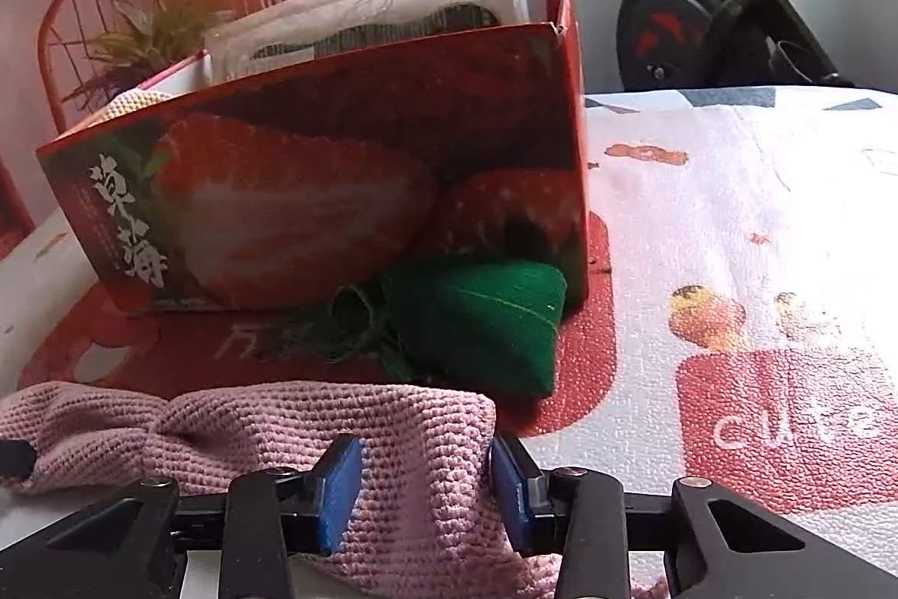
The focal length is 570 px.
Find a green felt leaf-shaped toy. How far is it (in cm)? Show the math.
Pixel: (475, 320)
Edge pixels: (391, 319), (557, 332)
Size in the image = sqrt((557 - 391)^2 + (332 - 319)^2) = 167 px
Actual size: about 6.5 cm
Distance = focal length * actual size / size in the image = 570 * 6.5 / 167 = 22.2 cm
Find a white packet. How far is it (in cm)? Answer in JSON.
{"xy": [403, 1], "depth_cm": 36.8}
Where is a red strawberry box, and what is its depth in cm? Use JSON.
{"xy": [272, 190], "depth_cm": 25.9}
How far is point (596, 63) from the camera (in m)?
1.291
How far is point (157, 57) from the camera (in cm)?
77.2
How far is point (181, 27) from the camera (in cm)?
76.0
